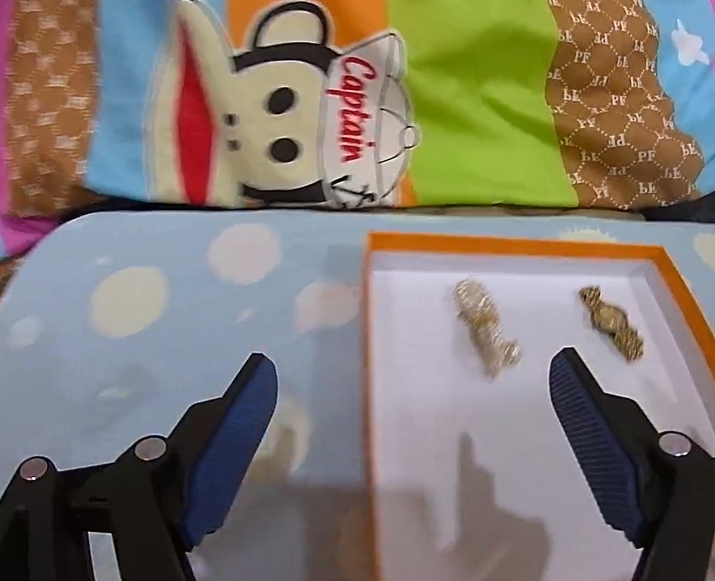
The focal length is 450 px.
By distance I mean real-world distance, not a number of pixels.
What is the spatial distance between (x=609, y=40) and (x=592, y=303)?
0.841 ft

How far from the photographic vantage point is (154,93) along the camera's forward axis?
0.29m

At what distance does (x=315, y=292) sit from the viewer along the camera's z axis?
0.26 m

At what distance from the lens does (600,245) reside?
26.1 centimetres

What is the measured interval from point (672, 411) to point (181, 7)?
0.40 meters

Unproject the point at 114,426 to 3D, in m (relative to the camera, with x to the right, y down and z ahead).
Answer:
(-0.124, 0.072, 0.199)

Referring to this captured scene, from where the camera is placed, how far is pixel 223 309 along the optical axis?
25.1cm

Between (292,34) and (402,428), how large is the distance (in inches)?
10.84

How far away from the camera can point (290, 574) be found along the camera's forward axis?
0.16 m

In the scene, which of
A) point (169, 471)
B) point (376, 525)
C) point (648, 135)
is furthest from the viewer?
point (648, 135)

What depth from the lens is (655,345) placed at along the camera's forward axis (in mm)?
240

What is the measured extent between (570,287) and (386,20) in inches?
9.39

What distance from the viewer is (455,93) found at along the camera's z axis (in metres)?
0.34

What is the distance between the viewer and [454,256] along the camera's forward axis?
0.874ft

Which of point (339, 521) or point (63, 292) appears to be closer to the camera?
point (339, 521)

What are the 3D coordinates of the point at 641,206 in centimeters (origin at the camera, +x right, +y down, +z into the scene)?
(26.9, -7.4, 36.3)

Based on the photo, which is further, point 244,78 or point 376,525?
point 244,78

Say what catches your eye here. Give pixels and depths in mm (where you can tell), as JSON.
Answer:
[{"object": "gold watch", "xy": [612, 326], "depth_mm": 243}, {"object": "orange-rimmed box", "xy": [713, 345], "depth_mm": 207}, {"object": "pearl bracelet", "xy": [487, 331]}]
